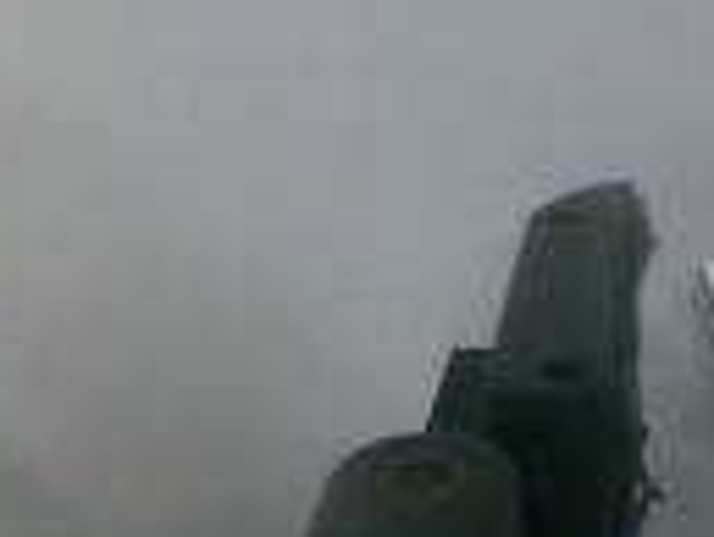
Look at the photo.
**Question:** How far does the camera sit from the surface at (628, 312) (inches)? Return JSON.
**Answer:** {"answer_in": 3.2}

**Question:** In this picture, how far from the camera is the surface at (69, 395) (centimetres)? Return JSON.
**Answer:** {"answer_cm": 13.3}

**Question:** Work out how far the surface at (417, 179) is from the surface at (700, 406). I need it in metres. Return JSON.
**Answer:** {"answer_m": 0.039}

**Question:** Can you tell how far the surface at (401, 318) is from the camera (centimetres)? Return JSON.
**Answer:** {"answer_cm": 12.7}

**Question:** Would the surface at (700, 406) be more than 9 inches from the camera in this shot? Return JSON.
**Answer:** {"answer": false}

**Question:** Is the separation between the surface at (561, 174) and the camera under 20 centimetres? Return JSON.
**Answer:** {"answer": true}

